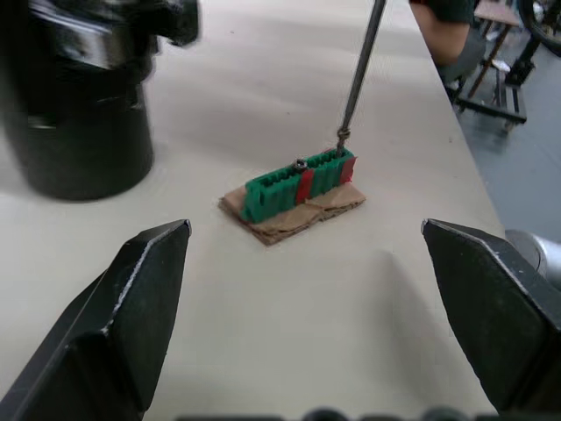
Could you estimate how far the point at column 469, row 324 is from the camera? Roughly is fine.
8 cm
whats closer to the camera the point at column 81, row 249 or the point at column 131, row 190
The point at column 81, row 249
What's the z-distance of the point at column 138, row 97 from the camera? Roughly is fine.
11 cm
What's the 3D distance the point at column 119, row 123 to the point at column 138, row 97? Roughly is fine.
1 cm
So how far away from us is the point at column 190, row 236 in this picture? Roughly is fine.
11 cm
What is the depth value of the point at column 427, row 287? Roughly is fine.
11 cm
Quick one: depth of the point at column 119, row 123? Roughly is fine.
11 cm
